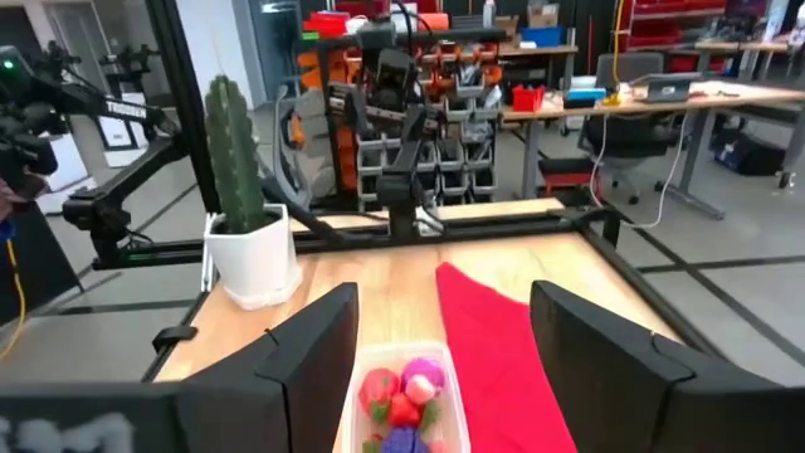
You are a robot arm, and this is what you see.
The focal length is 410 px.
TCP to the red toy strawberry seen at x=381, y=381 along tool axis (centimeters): 27.6
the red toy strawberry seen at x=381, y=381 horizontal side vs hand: left
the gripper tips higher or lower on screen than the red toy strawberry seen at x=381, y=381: higher
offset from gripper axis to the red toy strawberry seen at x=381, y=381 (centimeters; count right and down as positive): [-3.7, 27.0]
